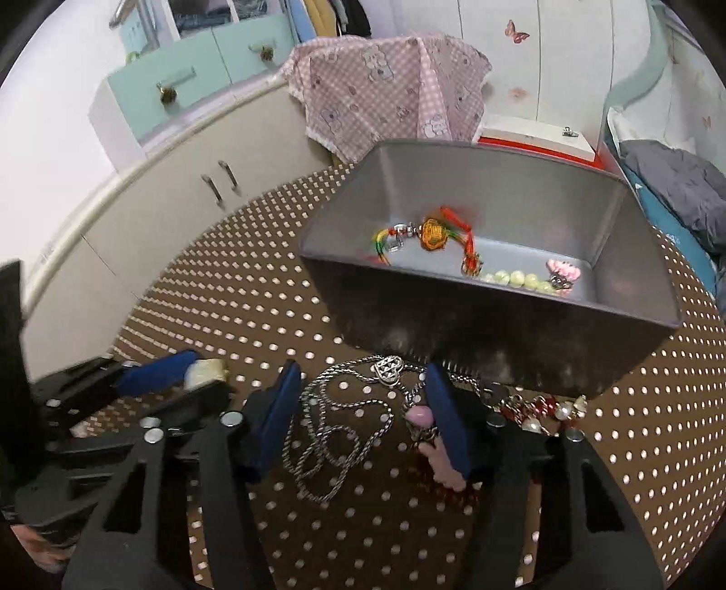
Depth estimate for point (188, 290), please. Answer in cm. 20.1 cm.
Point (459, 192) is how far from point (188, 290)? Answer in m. 0.216 m.
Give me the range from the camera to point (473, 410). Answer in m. 0.077 m.
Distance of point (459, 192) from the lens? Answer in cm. 15.4 cm.
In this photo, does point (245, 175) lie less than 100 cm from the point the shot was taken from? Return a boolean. True
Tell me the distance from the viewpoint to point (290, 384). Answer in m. 0.098 m.
